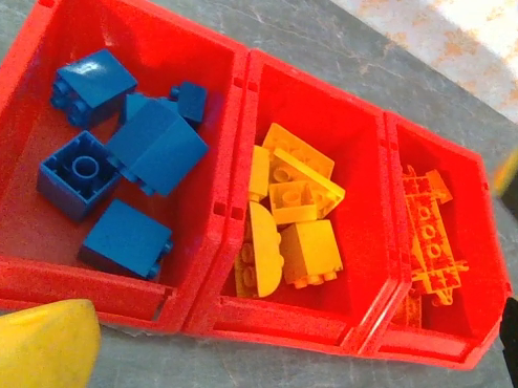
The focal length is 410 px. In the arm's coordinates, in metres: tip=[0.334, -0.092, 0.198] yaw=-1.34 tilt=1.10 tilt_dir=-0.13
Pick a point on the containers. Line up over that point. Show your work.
Containers: at (276, 323)
Where the gripper would land: (114, 372)
Error right in the image ≈ 0.081 m
Error up in the image ≈ 0.028 m
Image right, in the arm's axes = (cos(yaw), sin(yaw)) = (cos(-1.34), sin(-1.34)) = (0.229, -0.973)
Image up, in the arm's axes = (-sin(yaw), cos(yaw)) = (0.973, 0.229)
Move = error right · image right + error up · image up = 0.081 · (0.229, -0.973) + 0.028 · (0.973, 0.229) = (0.046, -0.072) m
New position = tip + move = (0.334, -0.092) + (0.046, -0.072) = (0.380, -0.164) m
Distance to move = √(0.046² + (-0.072)²) = 0.085 m
Lined up before the move (within 0.02 m)? 0.085 ≥ 0.02, so no
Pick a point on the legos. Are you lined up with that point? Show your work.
Legos: at (155, 139)
Where the gripper would land: (114, 372)
Error right in the image ≈ -0.018 m (as if seen from straight overhead; perspective puts the point's pixel right of the landing spot)
Error up in the image ≈ 0.103 m
Image right, in the arm's axes = (cos(yaw), sin(yaw)) = (cos(-1.34), sin(-1.34)) = (0.229, -0.973)
Image up, in the arm's axes = (-sin(yaw), cos(yaw)) = (0.973, 0.229)
Move = error right · image right + error up · image up = -0.018 · (0.229, -0.973) + 0.103 · (0.973, 0.229) = (0.096, 0.041) m
New position = tip + move = (0.334, -0.092) + (0.096, 0.041) = (0.430, -0.051) m
Distance to move = √(0.096² + 0.041²) = 0.104 m
Lined up (within 0.02 m)? 0.104 ≥ 0.02, so no
